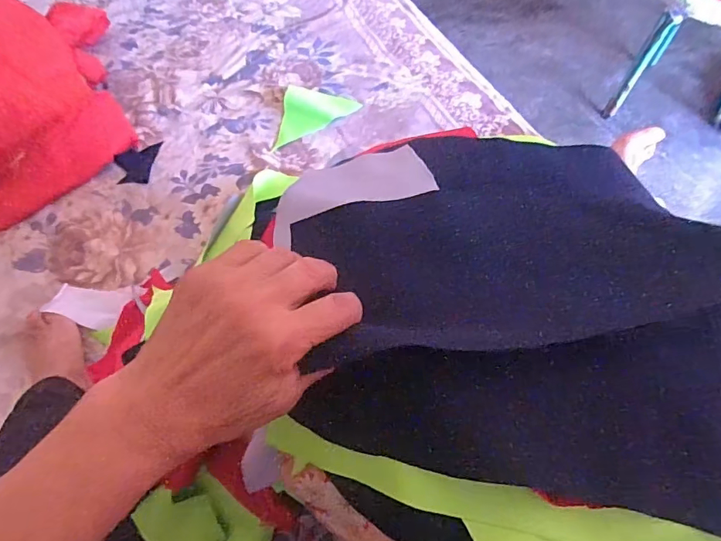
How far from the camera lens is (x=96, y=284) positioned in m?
0.663

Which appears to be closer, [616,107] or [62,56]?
[62,56]

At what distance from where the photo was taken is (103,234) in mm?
711

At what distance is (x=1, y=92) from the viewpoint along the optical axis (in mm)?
735

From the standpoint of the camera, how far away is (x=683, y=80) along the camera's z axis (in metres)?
1.890

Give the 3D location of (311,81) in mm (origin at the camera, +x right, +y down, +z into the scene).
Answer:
(-101, -382, 941)

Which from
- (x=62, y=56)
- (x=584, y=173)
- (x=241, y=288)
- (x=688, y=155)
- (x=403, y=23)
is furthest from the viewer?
(x=688, y=155)

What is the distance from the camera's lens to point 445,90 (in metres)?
0.913

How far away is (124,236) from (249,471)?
53.9 cm

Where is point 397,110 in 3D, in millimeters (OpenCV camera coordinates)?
(67, -299, 877)

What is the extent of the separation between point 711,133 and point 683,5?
1.674 ft

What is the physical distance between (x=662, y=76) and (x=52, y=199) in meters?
2.156

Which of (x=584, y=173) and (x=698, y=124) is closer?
(x=584, y=173)

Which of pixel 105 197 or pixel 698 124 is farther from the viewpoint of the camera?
pixel 698 124

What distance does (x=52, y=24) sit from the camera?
0.933 meters

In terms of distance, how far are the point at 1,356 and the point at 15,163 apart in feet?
1.070

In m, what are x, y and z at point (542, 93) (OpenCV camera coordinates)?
(0.700, -0.686, 1.847)

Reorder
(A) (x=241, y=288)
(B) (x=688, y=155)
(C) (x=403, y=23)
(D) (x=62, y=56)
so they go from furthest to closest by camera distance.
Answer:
(B) (x=688, y=155), (C) (x=403, y=23), (D) (x=62, y=56), (A) (x=241, y=288)

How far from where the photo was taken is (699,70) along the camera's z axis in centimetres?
186.2

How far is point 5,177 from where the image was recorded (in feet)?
2.457

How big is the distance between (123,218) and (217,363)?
2.063 feet

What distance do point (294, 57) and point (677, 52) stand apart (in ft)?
5.497

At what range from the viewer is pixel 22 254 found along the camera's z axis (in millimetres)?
697
